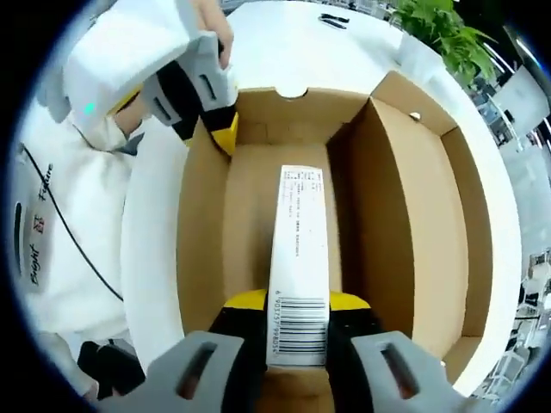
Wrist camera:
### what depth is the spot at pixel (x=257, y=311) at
It's 7.6 centimetres away.

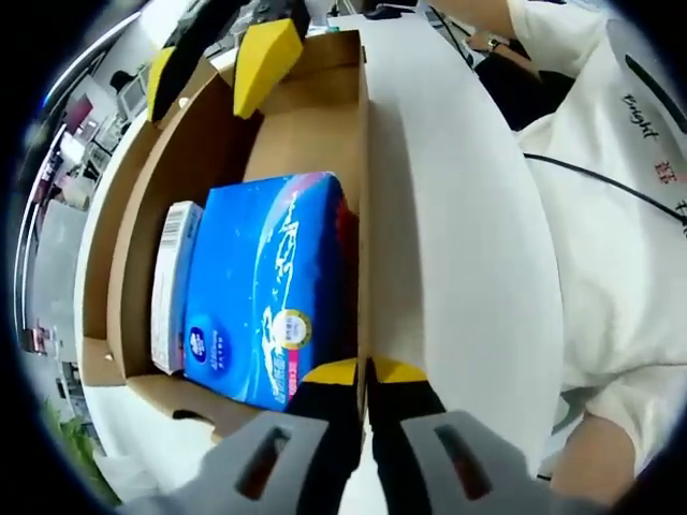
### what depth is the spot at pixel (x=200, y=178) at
It's 15.6 centimetres away.

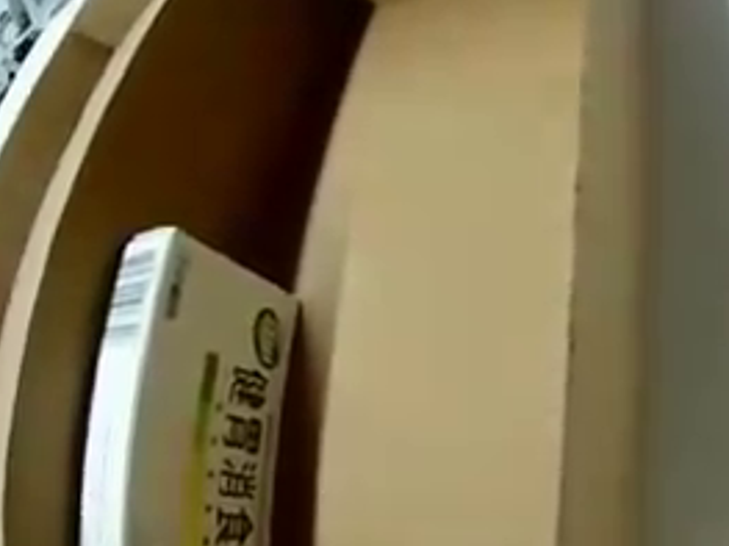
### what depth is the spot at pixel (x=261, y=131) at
It's 23.7 centimetres away.

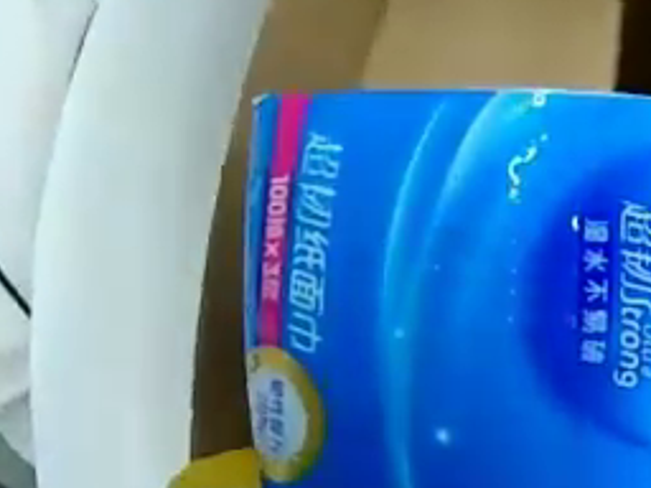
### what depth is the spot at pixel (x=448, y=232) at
It's 6.5 centimetres away.

